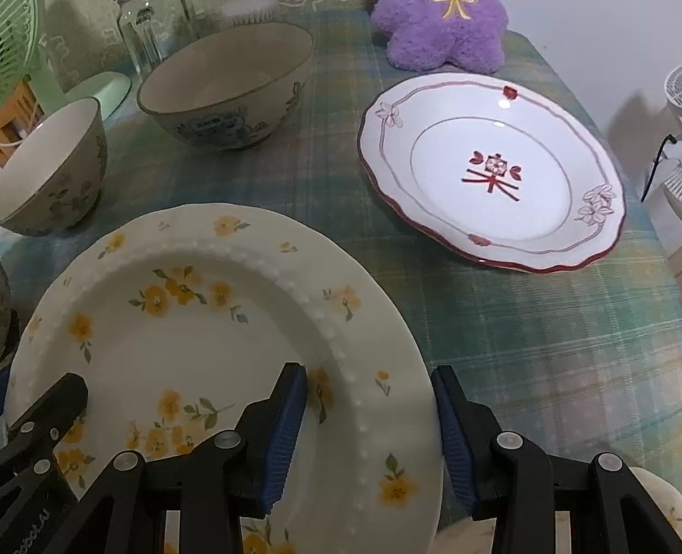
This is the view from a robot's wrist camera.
the surface at [200, 277] camera depth (cm)	14.3
depth to the surface at [201, 467] (cm)	6.4
the surface at [322, 446] depth from viewpoint (cm)	11.1
farther of the surface at [207, 65] and the surface at [303, 486]	surface at [207, 65]
depth of the surface at [475, 157] (cm)	21.6
